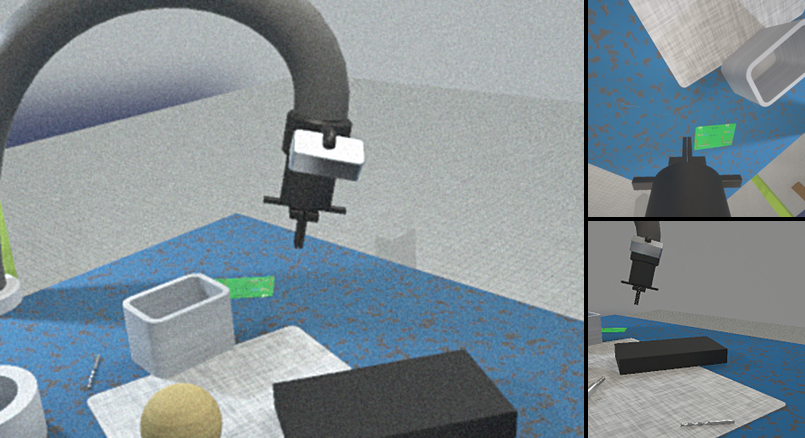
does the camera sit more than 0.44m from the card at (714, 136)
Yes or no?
No

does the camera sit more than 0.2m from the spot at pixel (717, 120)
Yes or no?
Yes

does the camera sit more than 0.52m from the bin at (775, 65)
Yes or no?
No

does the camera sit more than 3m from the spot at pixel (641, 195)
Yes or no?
No

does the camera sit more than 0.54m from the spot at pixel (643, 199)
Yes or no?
Yes

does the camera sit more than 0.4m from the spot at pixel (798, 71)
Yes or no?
No

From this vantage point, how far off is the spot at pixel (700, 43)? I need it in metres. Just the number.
0.18

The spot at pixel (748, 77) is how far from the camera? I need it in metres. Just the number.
0.15

